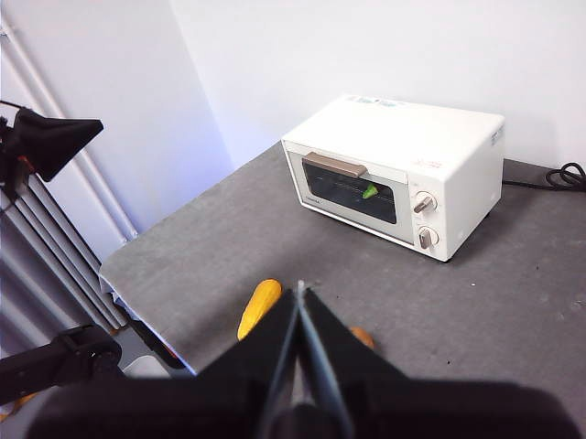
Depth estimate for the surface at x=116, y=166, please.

61.0 inches

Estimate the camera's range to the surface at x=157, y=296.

33.2 inches

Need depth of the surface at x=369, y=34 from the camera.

37.4 inches

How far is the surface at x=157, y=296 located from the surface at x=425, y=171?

22.7 inches

